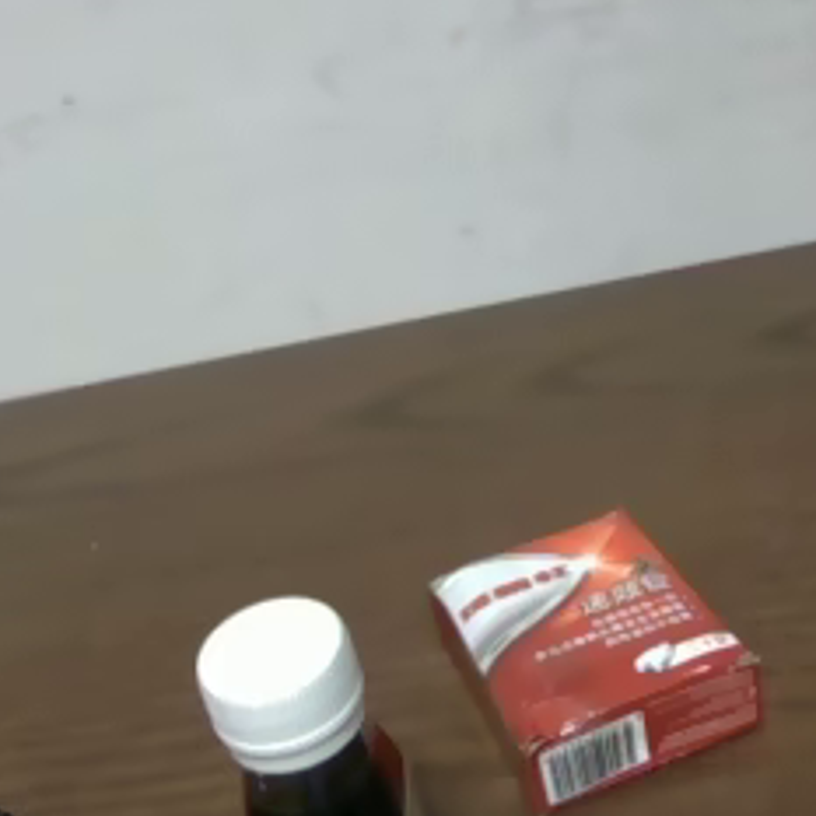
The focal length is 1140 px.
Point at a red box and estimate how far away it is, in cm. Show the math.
Location: (607, 663)
Opposite edges: (487, 698), (706, 606)
Size in pixels = sqrt((706 - 487)^2 + (698 - 606)^2) = 238 px
True size: about 6.8 cm
Depth = focal length * true size / size in pixels = 1140 * 6.8 / 238 = 32.6 cm
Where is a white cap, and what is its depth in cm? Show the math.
Location: (278, 667)
Opposite edges: (255, 604), (308, 764)
Size in pixels = sqrt((308 - 255)^2 + (764 - 604)^2) = 169 px
True size: about 3.4 cm
Depth = focal length * true size / size in pixels = 1140 * 3.4 / 169 = 22.9 cm
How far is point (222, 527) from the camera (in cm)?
46.9
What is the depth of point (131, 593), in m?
0.439
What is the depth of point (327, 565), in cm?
43.5
